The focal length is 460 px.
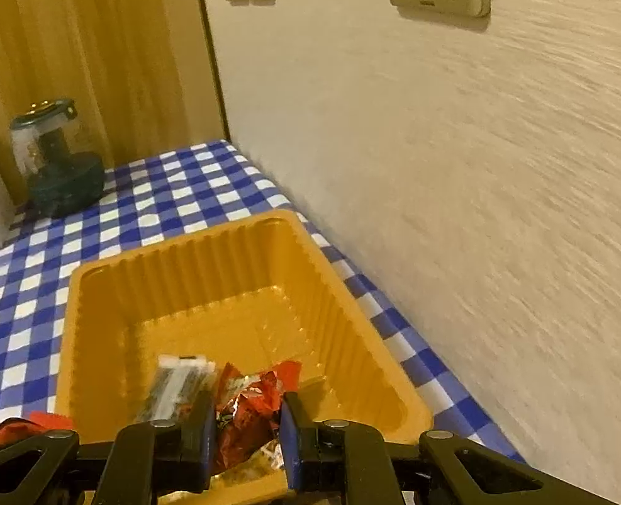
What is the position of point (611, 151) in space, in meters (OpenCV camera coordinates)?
(0.131, -0.045, 0.170)

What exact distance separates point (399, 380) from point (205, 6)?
0.665 m

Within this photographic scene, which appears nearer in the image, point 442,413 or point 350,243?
point 442,413

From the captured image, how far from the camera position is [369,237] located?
42.8 centimetres

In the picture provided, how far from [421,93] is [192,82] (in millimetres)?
551

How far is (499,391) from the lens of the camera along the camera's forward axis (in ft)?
0.960

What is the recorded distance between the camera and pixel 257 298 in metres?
0.435

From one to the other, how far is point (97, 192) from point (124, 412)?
0.423 metres

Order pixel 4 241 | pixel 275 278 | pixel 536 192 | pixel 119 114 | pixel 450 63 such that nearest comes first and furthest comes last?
1. pixel 536 192
2. pixel 450 63
3. pixel 275 278
4. pixel 4 241
5. pixel 119 114

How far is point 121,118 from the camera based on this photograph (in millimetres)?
711

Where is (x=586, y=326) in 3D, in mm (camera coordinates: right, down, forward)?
(142, 34, 209)

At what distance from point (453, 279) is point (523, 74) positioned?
0.156 metres

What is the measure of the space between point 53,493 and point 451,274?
293mm

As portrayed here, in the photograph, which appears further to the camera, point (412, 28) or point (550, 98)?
point (412, 28)

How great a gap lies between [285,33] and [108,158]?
1.411 feet

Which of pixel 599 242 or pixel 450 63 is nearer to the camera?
pixel 599 242

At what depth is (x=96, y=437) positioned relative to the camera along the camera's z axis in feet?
0.882

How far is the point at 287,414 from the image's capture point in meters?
0.115

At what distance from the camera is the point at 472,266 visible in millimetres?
294

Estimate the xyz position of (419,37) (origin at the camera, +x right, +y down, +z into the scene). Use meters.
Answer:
(0.071, -0.132, 0.265)

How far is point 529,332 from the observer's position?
25.4 cm

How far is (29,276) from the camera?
0.513 m

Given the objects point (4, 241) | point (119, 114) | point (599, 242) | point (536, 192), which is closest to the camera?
point (599, 242)
